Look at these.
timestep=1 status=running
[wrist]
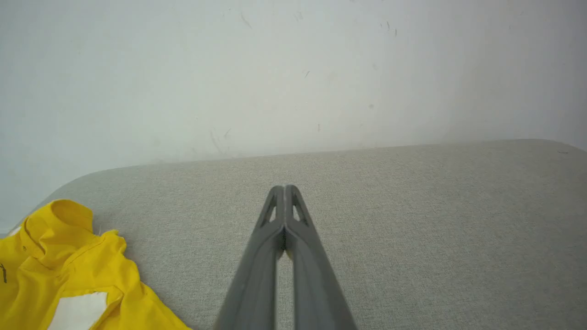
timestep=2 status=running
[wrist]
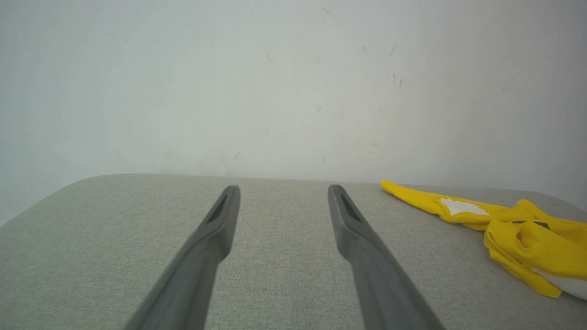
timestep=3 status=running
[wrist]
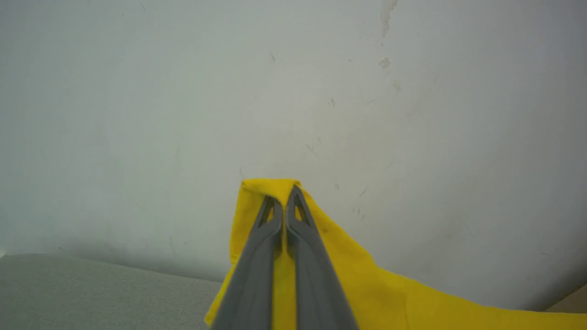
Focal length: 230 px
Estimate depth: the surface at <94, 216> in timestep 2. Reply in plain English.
The distance between the lens and the surface at <94, 216> in timestep 2 is 32.4cm.
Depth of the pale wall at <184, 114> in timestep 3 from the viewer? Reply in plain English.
Seen from the camera, the pale wall at <184, 114> in timestep 3 lies at a depth of 40.5cm.
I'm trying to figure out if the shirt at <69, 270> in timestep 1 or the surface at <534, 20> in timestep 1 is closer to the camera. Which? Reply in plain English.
Looking at the shirt at <69, 270> in timestep 1 and the surface at <534, 20> in timestep 1, the camera sits closer to the shirt at <69, 270> in timestep 1.
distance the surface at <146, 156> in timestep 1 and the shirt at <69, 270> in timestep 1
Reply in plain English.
From the surface at <146, 156> in timestep 1 to the shirt at <69, 270> in timestep 1 it is 40.5cm.
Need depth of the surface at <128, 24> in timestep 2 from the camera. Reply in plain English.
The surface at <128, 24> in timestep 2 has a depth from the camera of 46.4cm.
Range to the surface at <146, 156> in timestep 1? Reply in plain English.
The surface at <146, 156> in timestep 1 sits 59.2cm from the camera.
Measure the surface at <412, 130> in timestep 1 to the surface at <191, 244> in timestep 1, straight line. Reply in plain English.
The segment joining the surface at <412, 130> in timestep 1 and the surface at <191, 244> in timestep 1 has a length of 56.8cm.
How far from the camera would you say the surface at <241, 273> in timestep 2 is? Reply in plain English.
The range from the camera to the surface at <241, 273> in timestep 2 is 24.2cm.
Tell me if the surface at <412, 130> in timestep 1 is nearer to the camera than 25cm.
No
